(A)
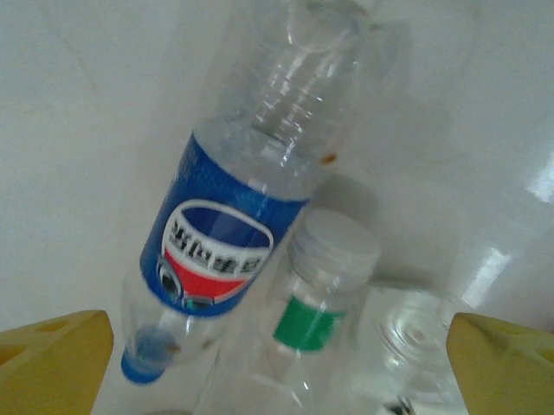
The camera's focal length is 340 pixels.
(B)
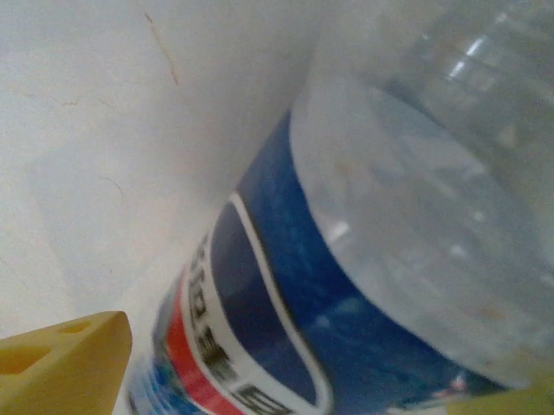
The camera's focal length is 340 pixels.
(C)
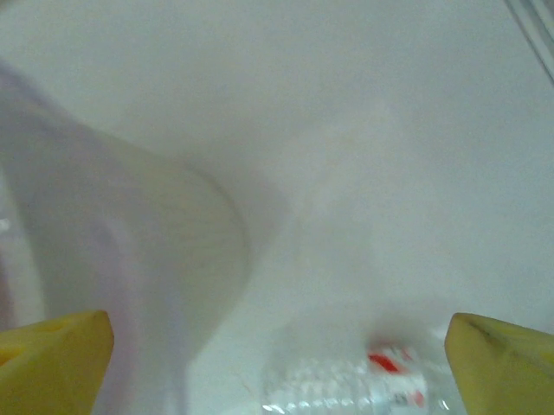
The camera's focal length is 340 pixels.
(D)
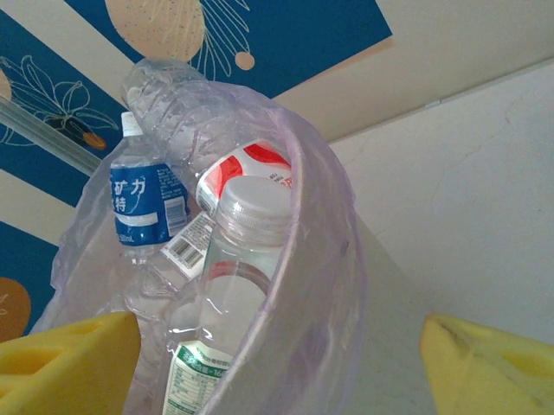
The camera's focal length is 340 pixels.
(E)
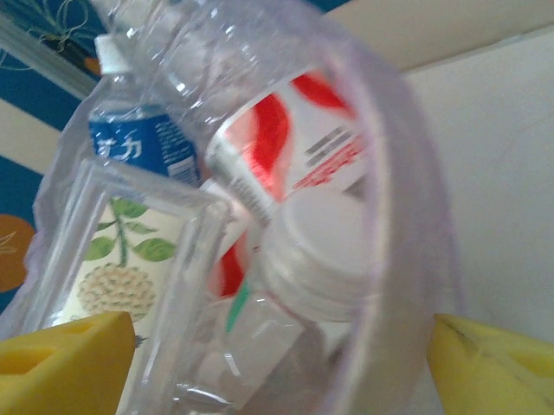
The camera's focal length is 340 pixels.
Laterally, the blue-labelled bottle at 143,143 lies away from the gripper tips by 8 cm to the left.
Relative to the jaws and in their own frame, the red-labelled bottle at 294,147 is 1 cm to the right, 4 cm up and 5 cm forward.
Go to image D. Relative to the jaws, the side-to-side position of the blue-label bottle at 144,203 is 11 cm to the left.
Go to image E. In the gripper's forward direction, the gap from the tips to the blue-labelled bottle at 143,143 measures 13 cm.
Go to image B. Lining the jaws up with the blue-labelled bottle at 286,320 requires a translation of 0 cm to the right and 3 cm up.
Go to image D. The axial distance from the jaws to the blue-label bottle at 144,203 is 18 cm.
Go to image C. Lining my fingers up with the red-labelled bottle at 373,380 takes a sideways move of 9 cm to the right.
